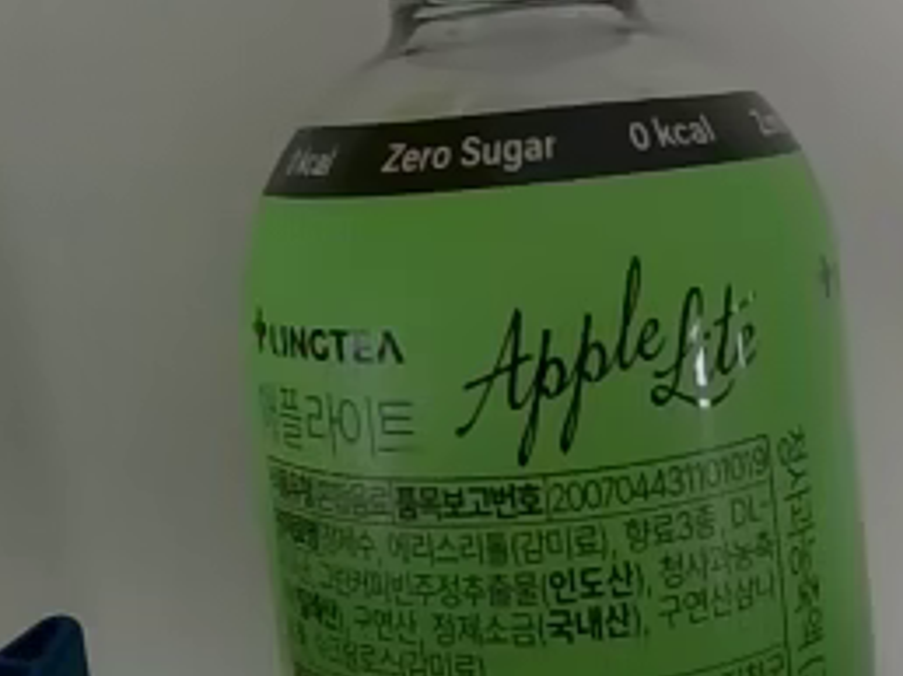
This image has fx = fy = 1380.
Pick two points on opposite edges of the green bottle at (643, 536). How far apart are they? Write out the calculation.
Real span ≈ 5.8 cm
Opposite edges: (275, 578), (863, 512)
Apparent span = √((863 - 275)² + (578 - 512)²) = 592 px
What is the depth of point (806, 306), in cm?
12.8
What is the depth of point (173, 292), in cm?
17.5
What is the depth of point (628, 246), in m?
0.12
